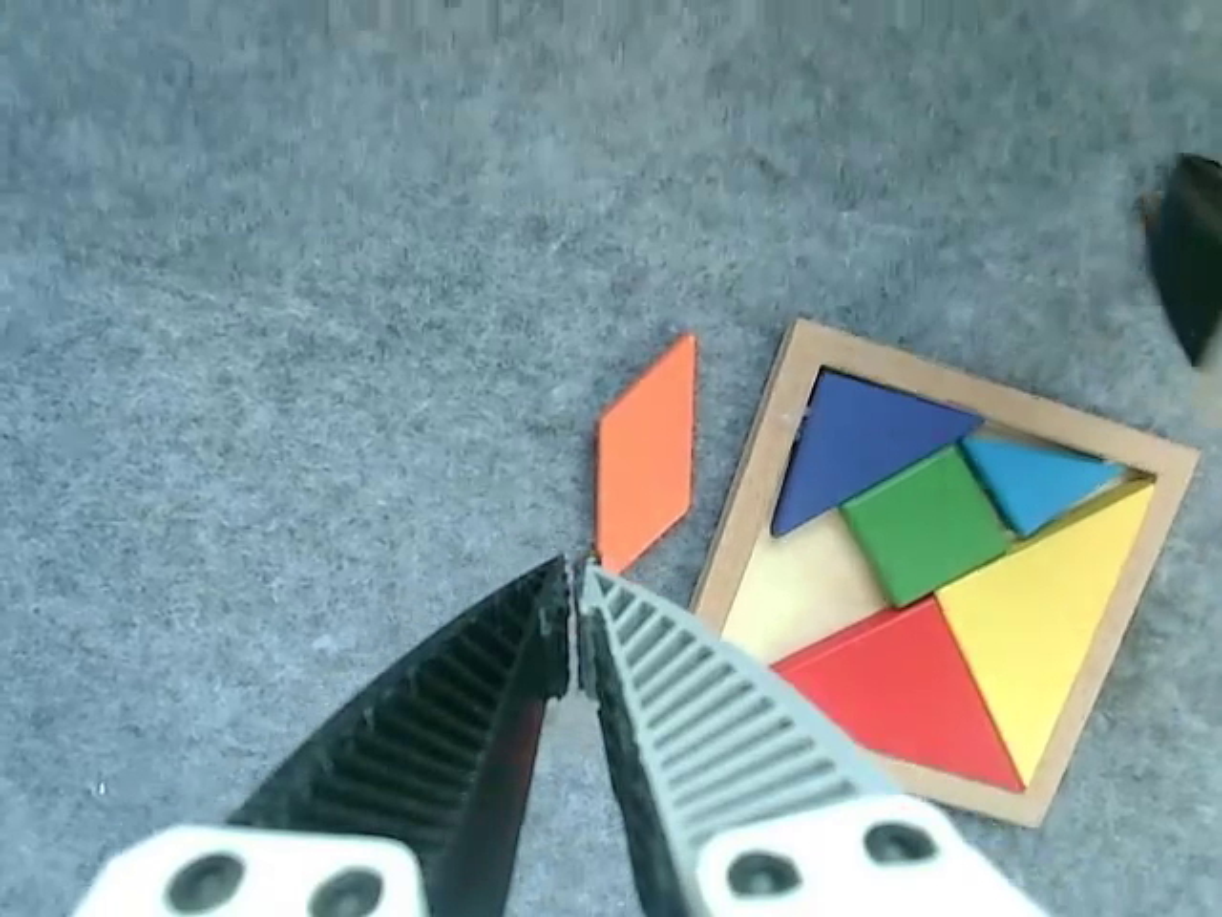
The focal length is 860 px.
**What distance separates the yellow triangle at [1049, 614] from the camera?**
24.6 cm

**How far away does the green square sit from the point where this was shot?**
24.0 cm

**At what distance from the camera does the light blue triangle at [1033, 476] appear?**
24.0 cm

